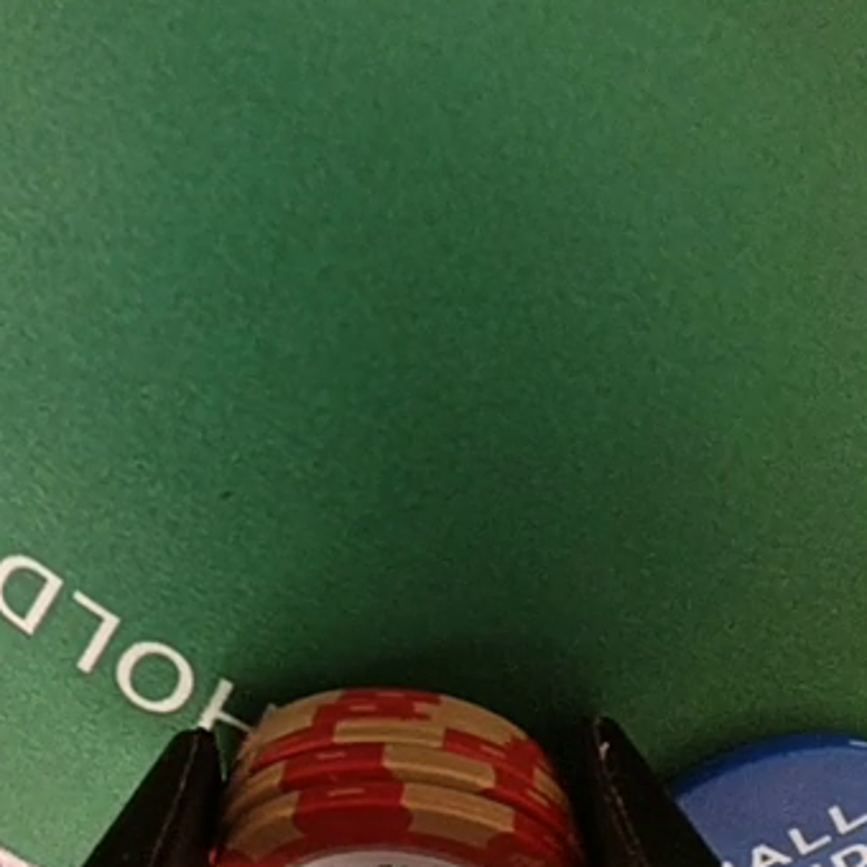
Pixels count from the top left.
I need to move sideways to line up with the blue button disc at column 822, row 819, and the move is 0.054 metres to the right.
